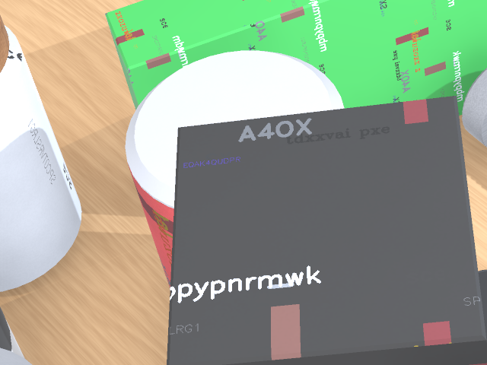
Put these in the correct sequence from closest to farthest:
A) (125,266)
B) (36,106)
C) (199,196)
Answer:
(199,196)
(36,106)
(125,266)

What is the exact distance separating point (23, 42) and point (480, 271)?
10.20 inches

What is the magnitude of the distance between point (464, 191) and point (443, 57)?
0.26 meters

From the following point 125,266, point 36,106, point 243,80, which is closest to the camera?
point 243,80

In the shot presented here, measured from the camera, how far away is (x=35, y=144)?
57.4 centimetres

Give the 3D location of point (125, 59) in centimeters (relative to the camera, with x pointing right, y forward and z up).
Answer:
(-4.4, 56.3, 4.6)

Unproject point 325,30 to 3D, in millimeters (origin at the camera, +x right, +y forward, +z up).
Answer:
(31, 577, 58)

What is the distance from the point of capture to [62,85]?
688 millimetres

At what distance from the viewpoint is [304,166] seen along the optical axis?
36.3 cm

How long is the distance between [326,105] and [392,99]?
0.400 ft

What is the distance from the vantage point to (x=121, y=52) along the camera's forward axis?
0.57 meters

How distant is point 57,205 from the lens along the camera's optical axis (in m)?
0.60

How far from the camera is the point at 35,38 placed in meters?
0.71

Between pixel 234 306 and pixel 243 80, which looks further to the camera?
pixel 243 80

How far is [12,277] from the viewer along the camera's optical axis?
1.972 feet

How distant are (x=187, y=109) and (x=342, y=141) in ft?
0.48

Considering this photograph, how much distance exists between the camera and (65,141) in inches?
26.15

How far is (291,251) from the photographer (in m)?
0.35

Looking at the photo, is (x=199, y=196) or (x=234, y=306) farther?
(x=199, y=196)

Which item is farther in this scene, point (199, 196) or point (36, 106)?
point (36, 106)

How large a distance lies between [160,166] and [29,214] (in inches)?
4.32

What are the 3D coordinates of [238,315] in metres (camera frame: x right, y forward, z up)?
(-0.001, 0.337, -0.030)

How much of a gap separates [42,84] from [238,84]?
20.1cm
